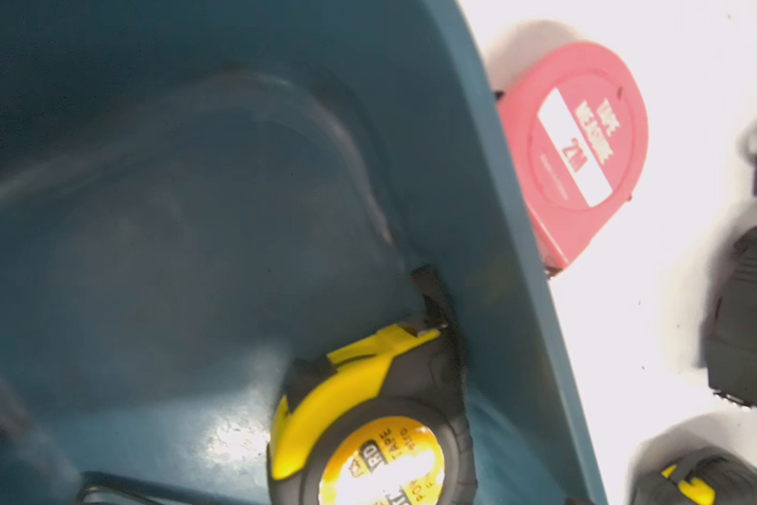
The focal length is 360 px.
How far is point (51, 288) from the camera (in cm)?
11.3
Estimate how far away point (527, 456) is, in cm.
13.4
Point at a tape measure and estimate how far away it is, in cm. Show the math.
Location: (370, 446)
Edges: (271, 436), (464, 415)
Size in the image = √((464 - 271)² + (436 - 415)²) = 194 px
True size ≈ 6.8 cm
Depth = focal length · true size / size in the image = 360 · 6.8 / 194 = 12.6 cm
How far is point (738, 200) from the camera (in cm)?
18.1
